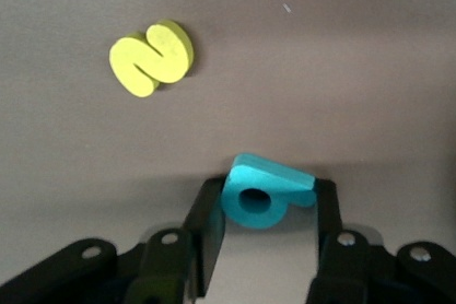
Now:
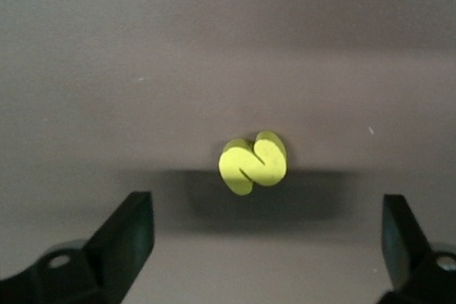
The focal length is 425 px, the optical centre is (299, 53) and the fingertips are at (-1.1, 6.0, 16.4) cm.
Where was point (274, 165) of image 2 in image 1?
[173, 56]
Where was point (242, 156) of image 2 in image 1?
[135, 50]
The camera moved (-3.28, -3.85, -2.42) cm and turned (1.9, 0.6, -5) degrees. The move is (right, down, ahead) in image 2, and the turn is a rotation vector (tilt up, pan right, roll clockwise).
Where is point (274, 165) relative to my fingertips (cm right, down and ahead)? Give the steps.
Match in image 1: (173, 56)
Lens distortion: small
Without the rotation = (173, 56) rotated by (-1.9, -0.6, 5) degrees = (168, 59)
Disparity in x = 168 - 274 = -106 px
Pixels from centre = 168 - 299 = -131 px
Depth = (focal length * move right - pixels from centre * move ahead) / disparity = (425 * (-3.28) - (-131) * (-2.42)) / (-106) = (-1394 - 317.02) / (-106) = -1711.02 / (-106) = 16.1 cm
Right of the camera = (x - centre x) * depth / focal length = (274 - 299) * 16.1 / 425 = -0.9 cm
Down from the camera = (y - centre y) * depth / focal length = (165 - 53) * 16.1 / 425 = 4.2 cm
From the fingertips = (right, down, depth) - fingertips = (-0.9, 4.2, 16.1) - (-1.1, 6.0, 16.4) = (0.2, -1.8, -0.3) cm
Would closing now pinch that exact spot? maybe
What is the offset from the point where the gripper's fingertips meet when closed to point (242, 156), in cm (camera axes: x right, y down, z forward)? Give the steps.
Match in image 1: (135, 50)
Lens distortion: small
Without the rotation = (135, 50) rotated by (-1.9, -0.6, 5) degrees = (130, 50)
Disparity in x = 130 - 242 = -112 px
Pixels from centre = 130 - 299 = -169 px
Depth = (focal length * move right - pixels from centre * move ahead) / disparity = (425 * (-3.28) - (-169) * (-2.42)) / (-112) = (-1394 - 408.98) / (-112) = -1802.98 / (-112) = 16.1 cm
Right of the camera = (x - centre x) * depth / focal length = (242 - 299) * 16.1 / 425 = -2.2 cm
Down from the camera = (y - centre y) * depth / focal length = (156 - 53) * 16.1 / 425 = 3.9 cm
From the fingertips = (right, down, depth) - fingertips = (-2.2, 3.9, 16.1) - (-1.1, 6.0, 16.4) = (-1.1, -2.1, -0.3) cm
Would closing now pinch that exact spot? no
